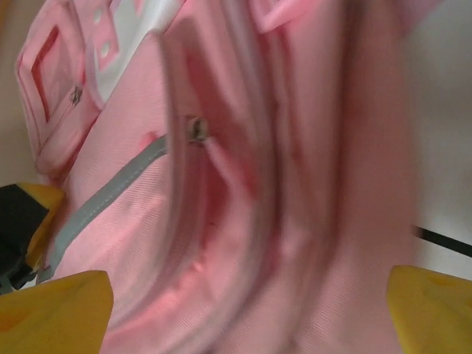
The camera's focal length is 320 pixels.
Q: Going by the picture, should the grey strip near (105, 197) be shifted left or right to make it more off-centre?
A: left
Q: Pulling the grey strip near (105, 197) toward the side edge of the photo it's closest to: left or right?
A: left
